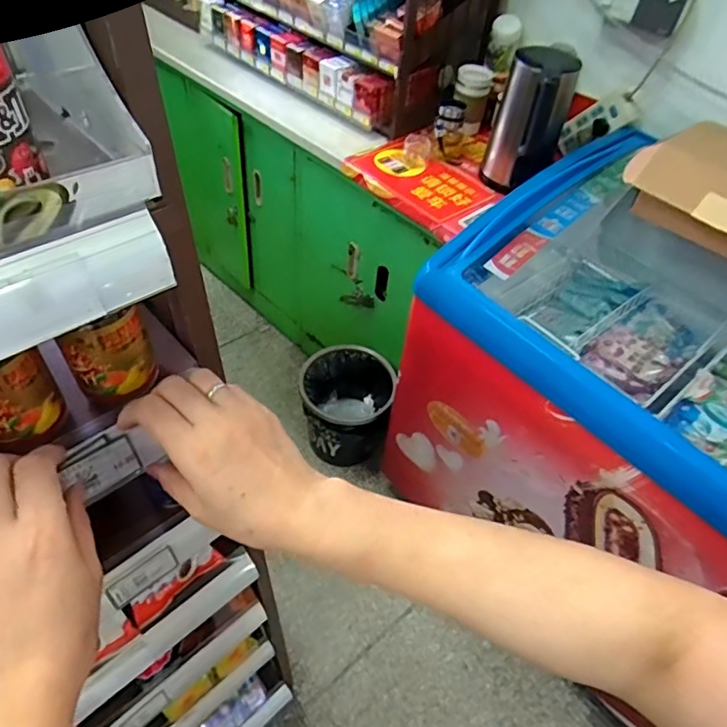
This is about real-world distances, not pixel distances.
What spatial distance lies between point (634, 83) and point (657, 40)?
10.0 centimetres

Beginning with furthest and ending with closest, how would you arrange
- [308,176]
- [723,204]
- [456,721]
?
[308,176] → [456,721] → [723,204]

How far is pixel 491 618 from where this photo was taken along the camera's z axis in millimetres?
315

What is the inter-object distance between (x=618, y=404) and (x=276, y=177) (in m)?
1.136

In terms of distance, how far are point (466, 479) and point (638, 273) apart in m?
0.658

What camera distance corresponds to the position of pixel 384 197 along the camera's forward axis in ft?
3.848

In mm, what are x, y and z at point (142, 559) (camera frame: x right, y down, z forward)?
(-203, 180, 498)

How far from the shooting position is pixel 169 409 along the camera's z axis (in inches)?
13.47

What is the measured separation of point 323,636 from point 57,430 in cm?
111.1

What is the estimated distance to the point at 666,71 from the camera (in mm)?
1096

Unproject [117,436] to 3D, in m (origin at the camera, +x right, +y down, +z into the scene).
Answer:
(-0.172, 0.051, 0.377)

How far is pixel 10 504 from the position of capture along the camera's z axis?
28.6cm

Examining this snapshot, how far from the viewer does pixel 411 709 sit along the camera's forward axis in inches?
48.49

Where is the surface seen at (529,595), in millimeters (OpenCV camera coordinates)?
(95, 132, 309)

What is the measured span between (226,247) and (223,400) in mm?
1635

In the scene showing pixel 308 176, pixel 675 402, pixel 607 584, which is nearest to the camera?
pixel 607 584

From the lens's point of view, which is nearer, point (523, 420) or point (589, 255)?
point (523, 420)

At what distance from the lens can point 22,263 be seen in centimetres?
26.0

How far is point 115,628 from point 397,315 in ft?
3.312

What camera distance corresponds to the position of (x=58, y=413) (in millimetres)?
358

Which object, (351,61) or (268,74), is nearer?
(351,61)

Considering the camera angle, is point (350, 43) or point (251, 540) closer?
point (251, 540)

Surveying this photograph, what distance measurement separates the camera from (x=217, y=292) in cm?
211.5
